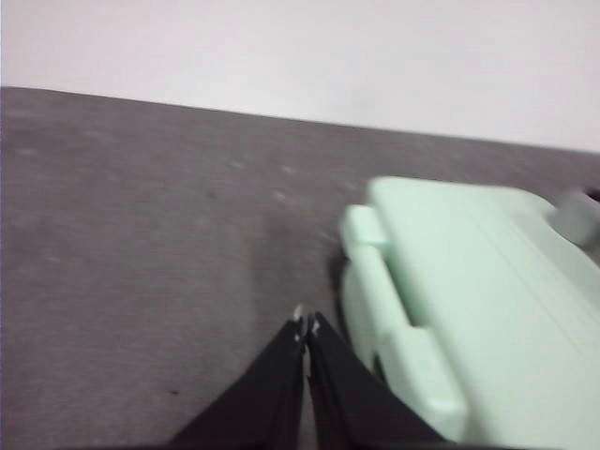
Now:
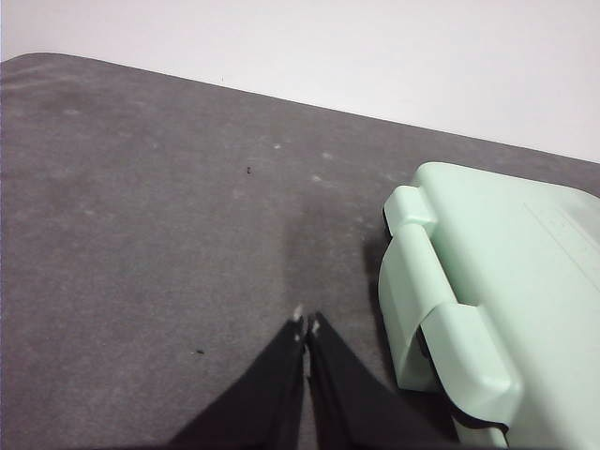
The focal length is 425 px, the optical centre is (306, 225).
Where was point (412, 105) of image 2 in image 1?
[367, 108]
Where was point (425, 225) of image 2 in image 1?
[378, 246]
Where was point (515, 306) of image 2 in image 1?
[459, 325]
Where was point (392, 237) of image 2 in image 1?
[348, 259]
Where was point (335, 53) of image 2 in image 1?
[287, 64]
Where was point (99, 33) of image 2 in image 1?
[47, 62]
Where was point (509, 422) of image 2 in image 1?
[458, 437]
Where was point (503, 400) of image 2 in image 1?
[451, 422]
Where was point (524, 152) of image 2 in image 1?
[478, 144]
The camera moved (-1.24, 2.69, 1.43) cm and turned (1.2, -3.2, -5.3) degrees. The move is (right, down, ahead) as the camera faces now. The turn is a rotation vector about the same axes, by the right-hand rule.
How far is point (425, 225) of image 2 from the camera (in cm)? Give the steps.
Same point in image 1: (378, 246)
Lens distortion: small
Without the rotation = (378, 246) rotated by (-1.2, 3.2, 5.3) degrees = (400, 263)
Shift in y = 263 - 225 = 38 px
Pixels from centre = 263 - 225 = 38 px
Depth = (focal length * move down - pixels from centre * move ahead) / shift = (425 * 2.69 - 38 * 1.43) / 38 = (1143.25 - 54.34) / 38 = 1088.91 / 38 = 28.7 cm
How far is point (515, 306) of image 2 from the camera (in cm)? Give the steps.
Same point in image 1: (459, 325)
Lens distortion: small
Without the rotation = (459, 325) rotated by (-1.2, 3.2, 5.3) degrees = (477, 352)
Shift in y = 352 - 306 = 46 px
Pixels from centre = 352 - 225 = 127 px
Depth = (focal length * move down - pixels from centre * move ahead) / shift = (425 * 2.69 - 127 * 1.43) / 46 = (1143.25 - 181.61) / 46 = 961.64 / 46 = 20.9 cm
